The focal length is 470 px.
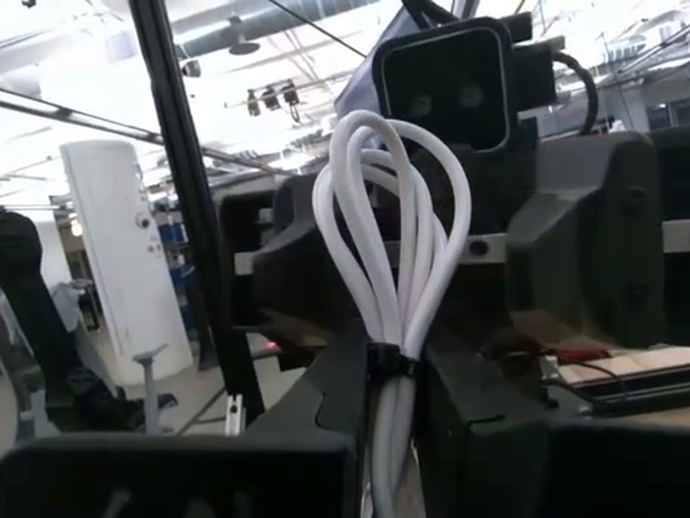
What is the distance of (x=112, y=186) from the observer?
3.98 metres

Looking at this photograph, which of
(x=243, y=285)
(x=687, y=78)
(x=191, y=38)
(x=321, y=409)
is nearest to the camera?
(x=321, y=409)

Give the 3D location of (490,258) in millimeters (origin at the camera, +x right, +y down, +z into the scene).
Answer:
(47, 0, 153)

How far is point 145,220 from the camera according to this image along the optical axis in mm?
4204

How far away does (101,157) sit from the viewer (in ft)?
12.85

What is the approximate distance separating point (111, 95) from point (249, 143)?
4.927ft

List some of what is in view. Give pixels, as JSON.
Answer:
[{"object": "dark tie", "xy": [387, 364]}]

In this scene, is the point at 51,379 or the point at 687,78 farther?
the point at 687,78

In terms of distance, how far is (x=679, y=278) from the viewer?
147 millimetres

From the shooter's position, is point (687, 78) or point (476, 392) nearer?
point (476, 392)

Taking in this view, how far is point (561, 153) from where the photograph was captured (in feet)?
0.47

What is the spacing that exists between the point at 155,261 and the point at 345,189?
4.48 m

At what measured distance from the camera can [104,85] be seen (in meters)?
3.53

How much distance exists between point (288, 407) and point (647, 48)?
20.153ft

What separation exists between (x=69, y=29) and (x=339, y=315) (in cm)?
406.9

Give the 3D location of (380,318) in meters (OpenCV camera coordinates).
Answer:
(0.007, 0.012, 0.097)

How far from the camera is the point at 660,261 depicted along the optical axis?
12.9 centimetres

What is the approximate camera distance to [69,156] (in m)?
3.73
